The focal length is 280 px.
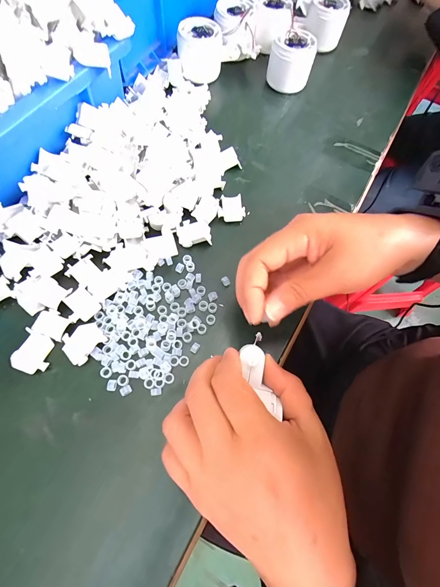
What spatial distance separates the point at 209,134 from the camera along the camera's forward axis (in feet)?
1.093

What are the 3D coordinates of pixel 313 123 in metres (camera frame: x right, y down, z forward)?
(0.124, -0.225, 0.375)

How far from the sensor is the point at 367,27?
0.495 meters

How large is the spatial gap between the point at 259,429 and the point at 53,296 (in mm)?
214

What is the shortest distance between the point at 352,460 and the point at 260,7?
0.587 metres

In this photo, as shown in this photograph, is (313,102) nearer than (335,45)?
Yes

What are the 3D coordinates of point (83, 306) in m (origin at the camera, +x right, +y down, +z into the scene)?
(-0.124, 0.011, 0.258)

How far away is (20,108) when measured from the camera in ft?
0.814

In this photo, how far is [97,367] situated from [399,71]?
2.079 ft

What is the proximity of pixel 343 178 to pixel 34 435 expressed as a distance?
1.339 ft

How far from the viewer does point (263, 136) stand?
0.362m

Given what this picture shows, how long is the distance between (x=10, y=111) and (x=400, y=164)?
2.855ft

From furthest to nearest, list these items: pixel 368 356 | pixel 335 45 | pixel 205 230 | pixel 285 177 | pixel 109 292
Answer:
1. pixel 335 45
2. pixel 368 356
3. pixel 285 177
4. pixel 205 230
5. pixel 109 292

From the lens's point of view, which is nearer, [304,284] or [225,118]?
[304,284]

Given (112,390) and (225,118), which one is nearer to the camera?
(112,390)

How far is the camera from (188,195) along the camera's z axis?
0.980ft

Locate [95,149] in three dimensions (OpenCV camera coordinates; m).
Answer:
(-0.126, -0.146, 0.286)

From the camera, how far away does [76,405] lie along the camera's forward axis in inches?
9.15

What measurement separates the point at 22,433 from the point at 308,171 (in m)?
0.390

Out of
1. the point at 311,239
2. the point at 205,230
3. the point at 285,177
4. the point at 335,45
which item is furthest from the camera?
the point at 335,45

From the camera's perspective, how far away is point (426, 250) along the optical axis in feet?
0.719

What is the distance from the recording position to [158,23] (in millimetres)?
360

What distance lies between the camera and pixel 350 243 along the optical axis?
0.196 meters
